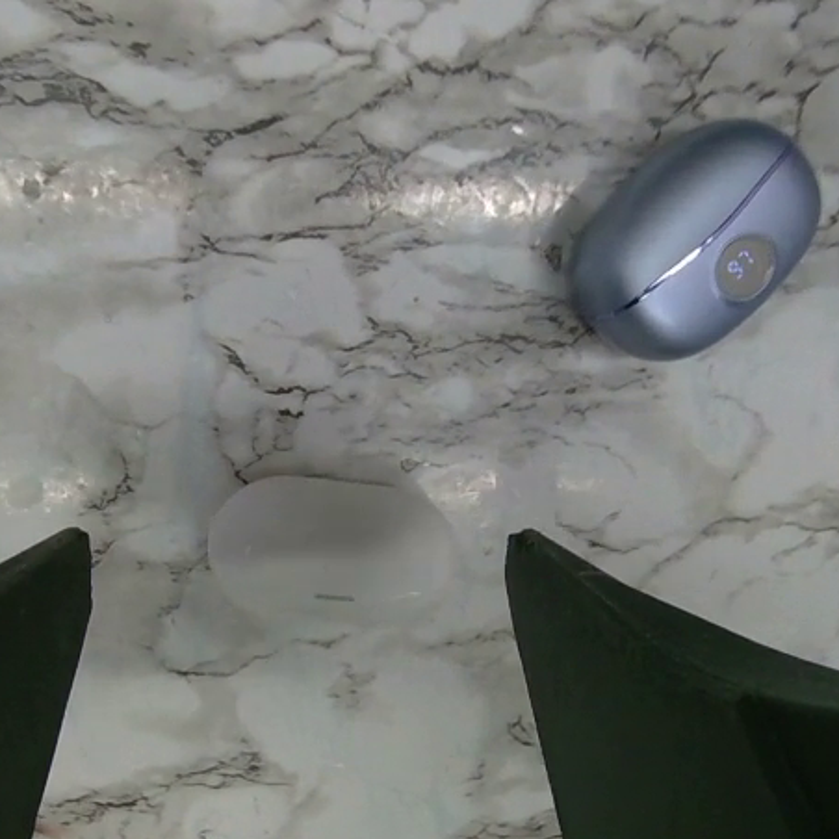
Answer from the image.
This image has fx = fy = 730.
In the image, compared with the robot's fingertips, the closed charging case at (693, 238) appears higher.
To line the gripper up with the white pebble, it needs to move 7 mm to the right.
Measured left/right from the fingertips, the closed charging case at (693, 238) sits 94 mm to the right.
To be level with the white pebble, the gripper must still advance 34 mm.
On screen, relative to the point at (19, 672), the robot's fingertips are higher.
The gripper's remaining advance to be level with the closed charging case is 70 mm.
